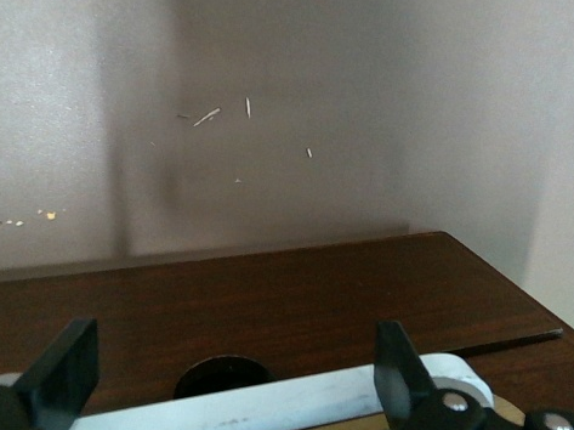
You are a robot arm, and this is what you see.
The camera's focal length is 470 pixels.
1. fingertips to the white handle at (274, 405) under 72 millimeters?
Yes.
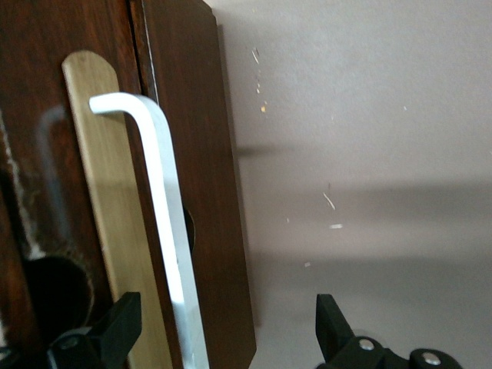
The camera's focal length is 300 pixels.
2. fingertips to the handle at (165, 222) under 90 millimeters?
Yes.
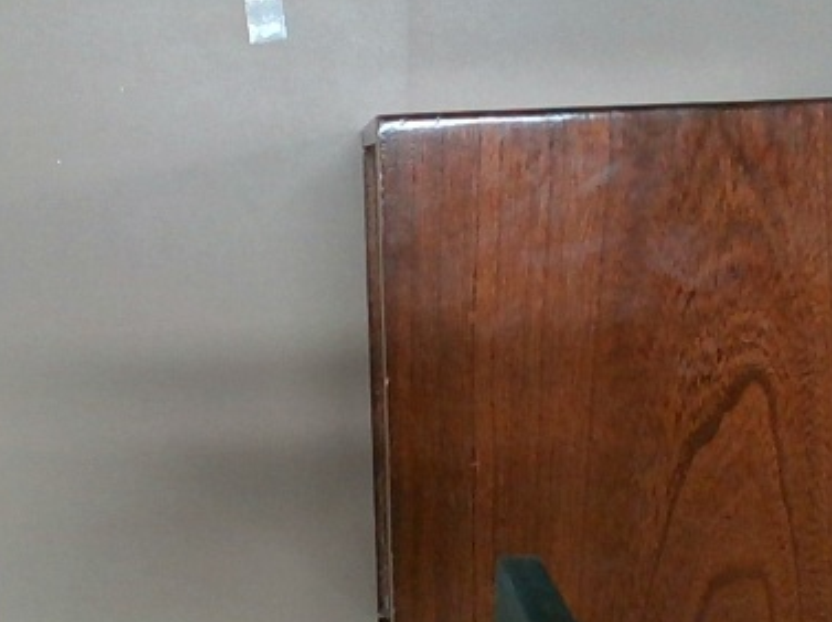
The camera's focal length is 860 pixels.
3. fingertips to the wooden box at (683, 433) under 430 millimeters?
Yes.
